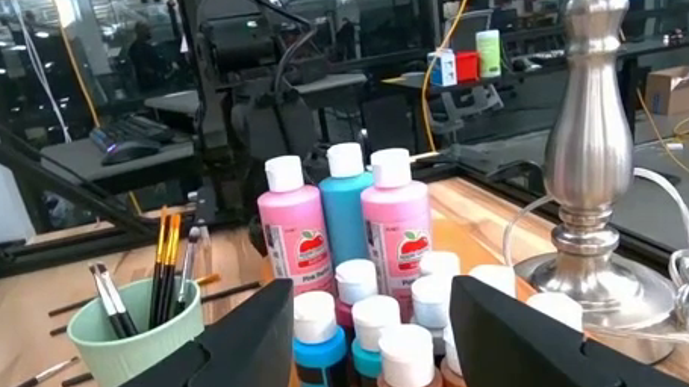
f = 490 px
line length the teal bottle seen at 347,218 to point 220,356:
0.32 meters
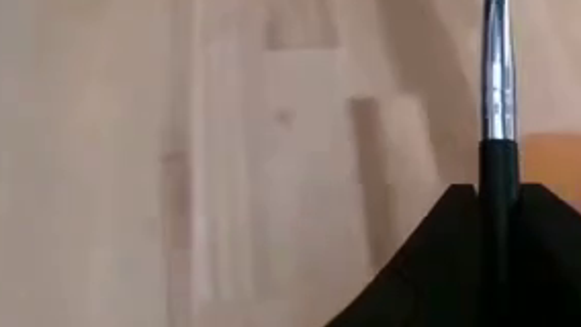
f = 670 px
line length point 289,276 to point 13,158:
0.16 meters
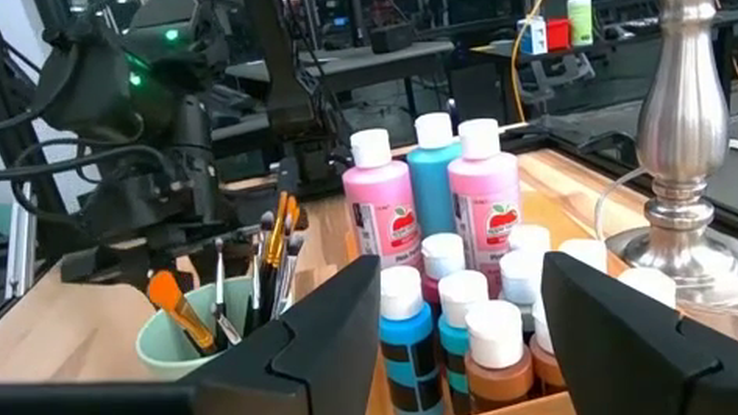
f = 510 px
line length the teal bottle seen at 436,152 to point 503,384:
0.19 meters
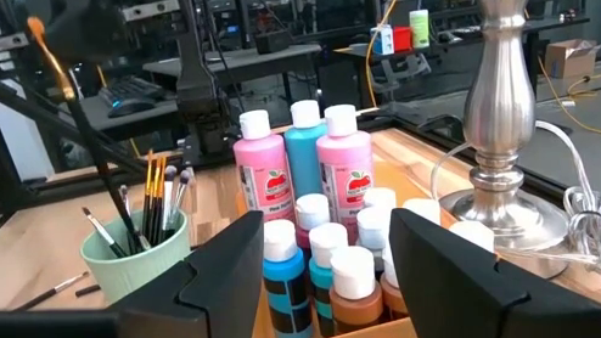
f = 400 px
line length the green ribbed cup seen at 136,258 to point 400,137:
0.57 meters
